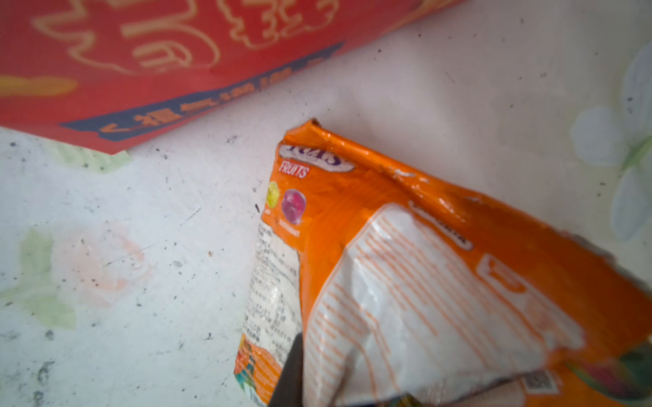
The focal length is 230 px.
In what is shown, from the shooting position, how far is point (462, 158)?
13.5 cm

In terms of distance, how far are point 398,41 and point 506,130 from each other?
80 mm

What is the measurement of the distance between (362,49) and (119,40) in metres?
0.110

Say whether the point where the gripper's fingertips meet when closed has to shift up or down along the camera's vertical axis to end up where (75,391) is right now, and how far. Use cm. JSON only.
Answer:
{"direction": "down", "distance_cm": 4.4}

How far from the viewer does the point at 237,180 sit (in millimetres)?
124

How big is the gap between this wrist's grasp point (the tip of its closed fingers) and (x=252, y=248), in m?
0.061

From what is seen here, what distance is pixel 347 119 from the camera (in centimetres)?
12.6

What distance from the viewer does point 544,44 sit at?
0.131m

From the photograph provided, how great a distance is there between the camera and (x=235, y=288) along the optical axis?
131 mm

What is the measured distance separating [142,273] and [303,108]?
0.122m

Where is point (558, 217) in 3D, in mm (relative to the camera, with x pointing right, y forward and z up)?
(152, 145, -1)

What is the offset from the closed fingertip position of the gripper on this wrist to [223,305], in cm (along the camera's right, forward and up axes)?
(-5.4, 3.8, 0.2)

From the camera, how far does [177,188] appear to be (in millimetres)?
122

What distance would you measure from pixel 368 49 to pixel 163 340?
0.626ft

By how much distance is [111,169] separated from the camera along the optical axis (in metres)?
0.118

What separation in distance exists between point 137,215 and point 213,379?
0.100 m

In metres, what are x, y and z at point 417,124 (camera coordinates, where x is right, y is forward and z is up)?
(0.056, 0.130, 0.048)

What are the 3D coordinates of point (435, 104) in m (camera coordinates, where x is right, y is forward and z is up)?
(0.066, 0.129, 0.059)

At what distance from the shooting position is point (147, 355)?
13.2 centimetres

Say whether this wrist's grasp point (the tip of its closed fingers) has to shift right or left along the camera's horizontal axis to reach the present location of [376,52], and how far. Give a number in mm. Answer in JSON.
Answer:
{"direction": "right", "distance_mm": 32}

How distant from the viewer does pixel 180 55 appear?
0.189ft

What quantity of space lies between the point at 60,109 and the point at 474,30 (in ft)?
0.600
